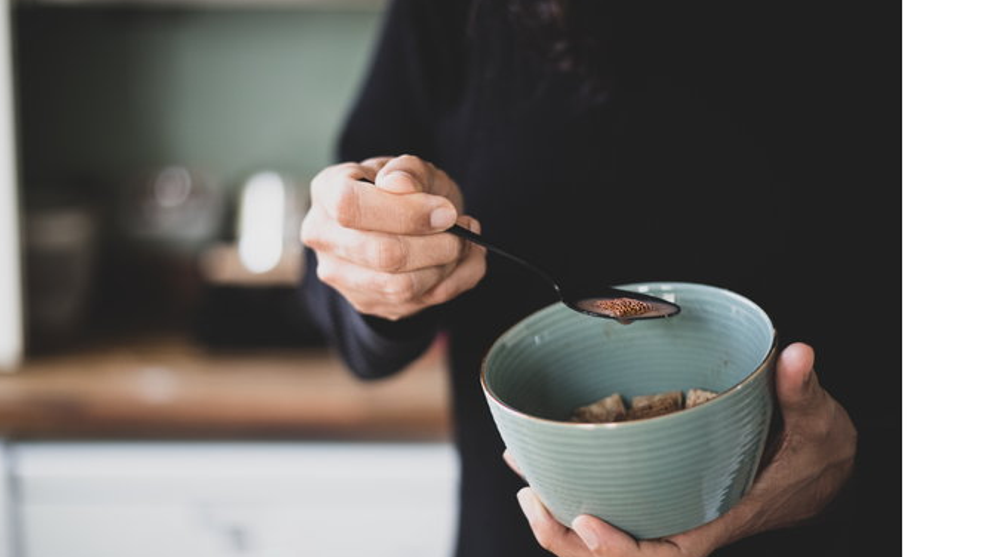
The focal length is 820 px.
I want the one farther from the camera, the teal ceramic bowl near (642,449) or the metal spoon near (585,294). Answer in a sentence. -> Between the metal spoon near (585,294) and the teal ceramic bowl near (642,449), the one that lies farther from the camera is the metal spoon.
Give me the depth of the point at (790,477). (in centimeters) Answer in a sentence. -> From the viewpoint of this photo, the point at (790,477) is 39.8 cm away.
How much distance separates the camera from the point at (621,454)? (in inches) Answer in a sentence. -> Measured from the camera, the point at (621,454) is 13.6 in away.
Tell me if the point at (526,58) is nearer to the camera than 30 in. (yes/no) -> yes
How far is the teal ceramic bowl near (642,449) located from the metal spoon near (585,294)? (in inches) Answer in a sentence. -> In the real scene, the teal ceramic bowl near (642,449) and the metal spoon near (585,294) are separated by 4.5 in, point to point.
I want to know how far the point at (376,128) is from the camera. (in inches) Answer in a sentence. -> Relative to the camera, the point at (376,128) sits at a depth of 23.0 in.
